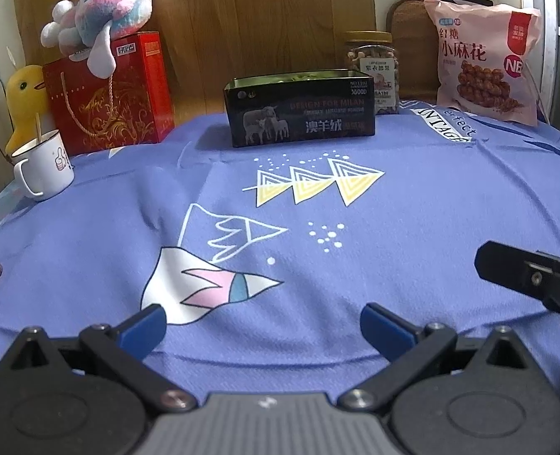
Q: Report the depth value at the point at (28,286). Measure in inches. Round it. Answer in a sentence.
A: The estimated depth of the point at (28,286) from the camera is 8 in.
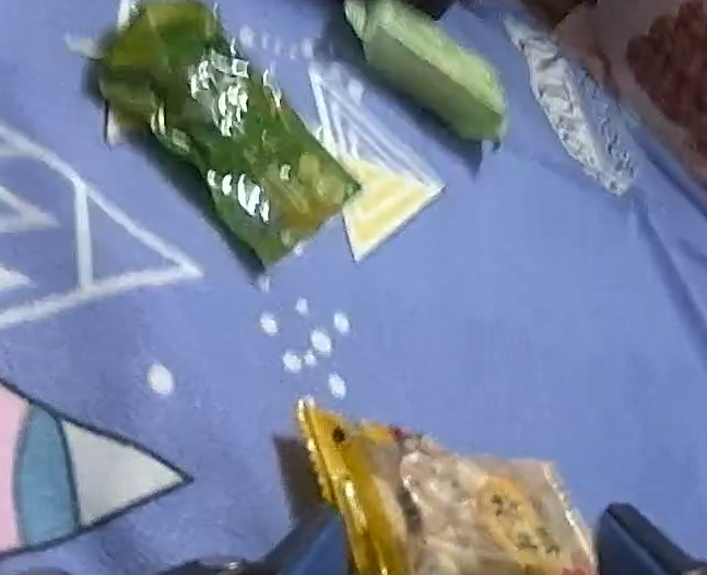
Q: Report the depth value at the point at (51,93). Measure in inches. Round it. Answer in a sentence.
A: The estimated depth of the point at (51,93) from the camera is 7 in.
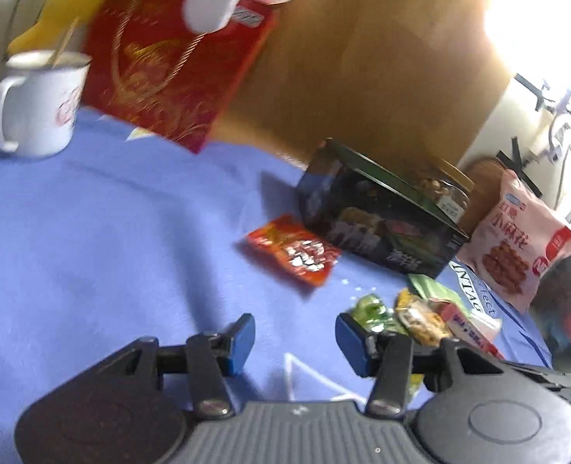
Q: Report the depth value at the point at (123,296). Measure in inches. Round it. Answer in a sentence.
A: The estimated depth of the point at (123,296) from the camera is 5 in.
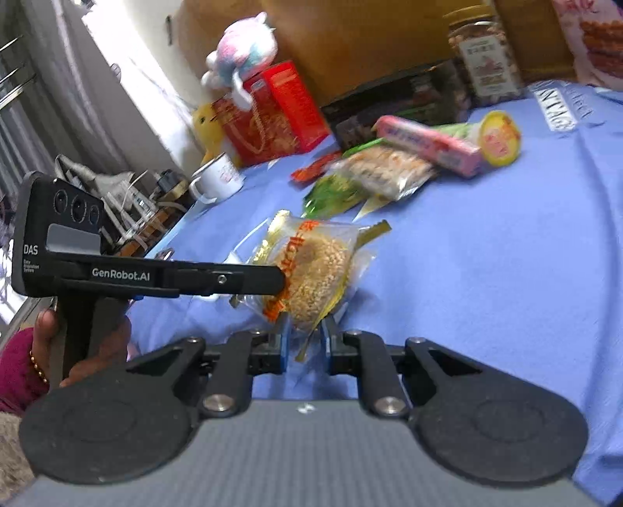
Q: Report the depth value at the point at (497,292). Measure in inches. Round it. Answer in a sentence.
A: The estimated depth of the point at (497,292) from the camera is 5 in.
